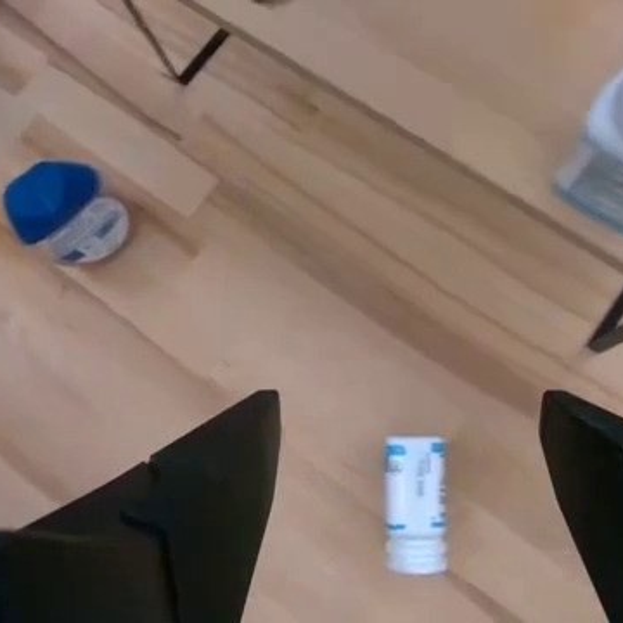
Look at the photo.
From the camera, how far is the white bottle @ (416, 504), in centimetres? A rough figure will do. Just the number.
35
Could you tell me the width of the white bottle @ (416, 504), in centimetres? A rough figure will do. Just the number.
4
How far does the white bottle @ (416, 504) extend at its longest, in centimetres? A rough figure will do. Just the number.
8
